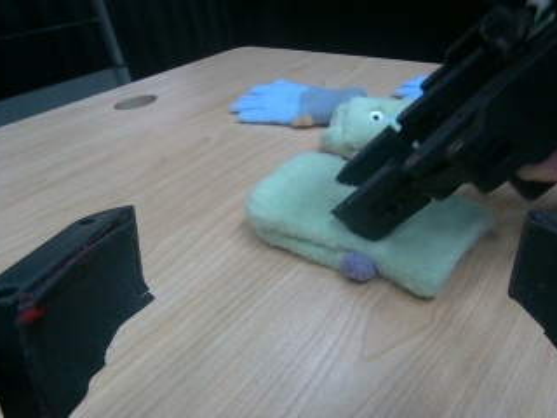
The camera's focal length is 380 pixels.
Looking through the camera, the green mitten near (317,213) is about 0.187 meters away.
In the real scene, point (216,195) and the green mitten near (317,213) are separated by 0.090 meters, point to point.
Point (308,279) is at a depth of 0.181 meters.
